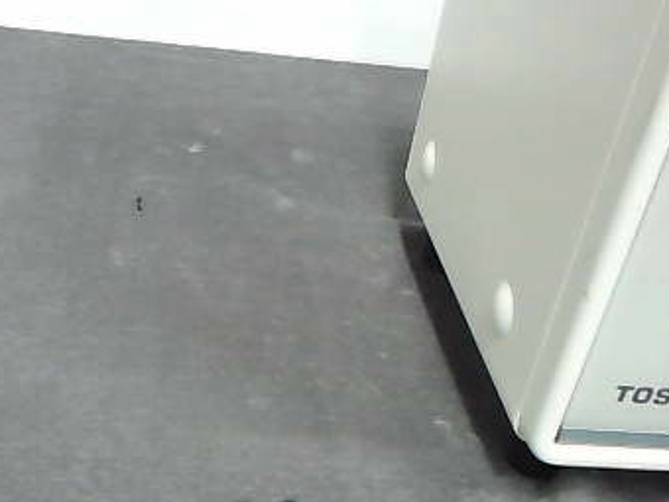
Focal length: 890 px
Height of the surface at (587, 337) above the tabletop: 2.9 inches
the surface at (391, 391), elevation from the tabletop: 0.0 inches
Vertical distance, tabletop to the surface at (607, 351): 2.7 inches
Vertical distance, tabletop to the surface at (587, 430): 1.5 inches
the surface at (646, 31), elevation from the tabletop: 6.2 inches
